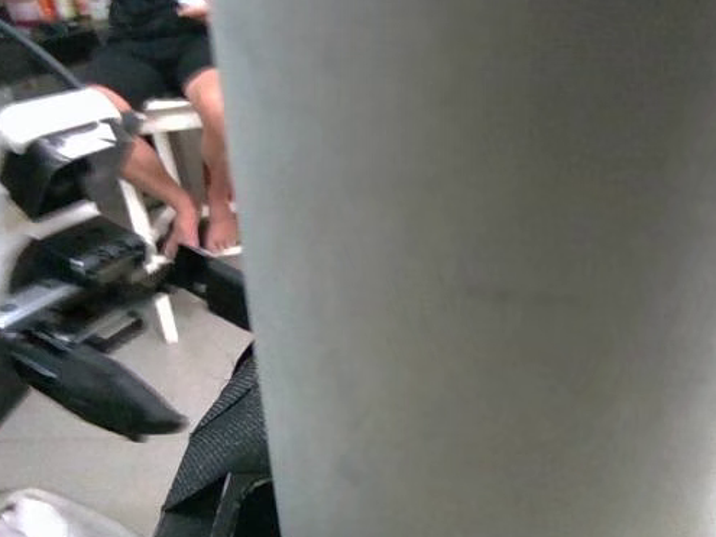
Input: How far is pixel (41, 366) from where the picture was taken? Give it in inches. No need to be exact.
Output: 9 inches
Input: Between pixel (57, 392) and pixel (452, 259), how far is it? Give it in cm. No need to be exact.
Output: 24 centimetres
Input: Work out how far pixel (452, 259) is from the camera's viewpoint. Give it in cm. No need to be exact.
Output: 5 centimetres
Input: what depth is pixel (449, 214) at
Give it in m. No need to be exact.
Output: 0.05 metres
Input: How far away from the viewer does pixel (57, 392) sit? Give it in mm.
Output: 241 millimetres
